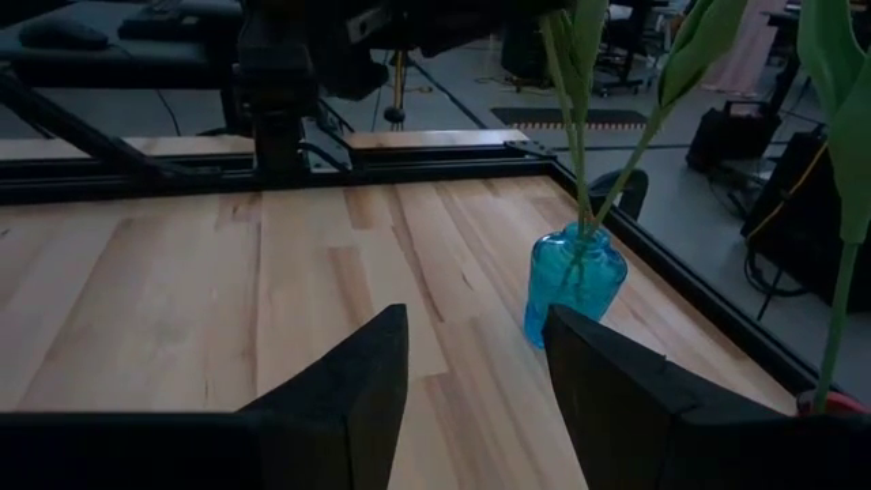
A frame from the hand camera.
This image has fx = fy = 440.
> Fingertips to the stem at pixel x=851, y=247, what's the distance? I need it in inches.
I'd put it at 6.4 in.
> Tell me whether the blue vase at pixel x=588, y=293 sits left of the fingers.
nope
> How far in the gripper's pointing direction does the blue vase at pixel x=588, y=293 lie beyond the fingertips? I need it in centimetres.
Still 18.9 cm.
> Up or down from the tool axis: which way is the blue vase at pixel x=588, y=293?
The gripper should go down.
